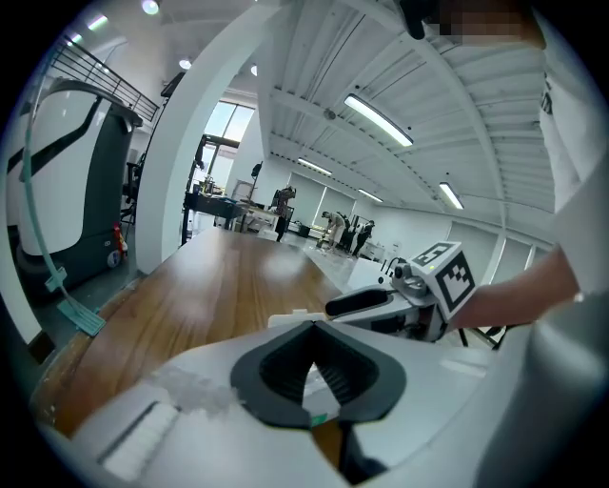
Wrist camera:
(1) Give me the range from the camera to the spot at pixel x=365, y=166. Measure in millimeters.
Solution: 3479 mm
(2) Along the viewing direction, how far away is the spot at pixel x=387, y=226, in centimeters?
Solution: 471.2 cm
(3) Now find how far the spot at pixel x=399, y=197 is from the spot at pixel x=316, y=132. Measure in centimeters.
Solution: 357.4 cm
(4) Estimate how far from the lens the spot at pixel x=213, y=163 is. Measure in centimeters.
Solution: 457.1 cm
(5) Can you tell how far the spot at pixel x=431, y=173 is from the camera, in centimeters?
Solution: 236.7 cm
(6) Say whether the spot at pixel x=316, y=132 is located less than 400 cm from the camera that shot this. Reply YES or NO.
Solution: YES
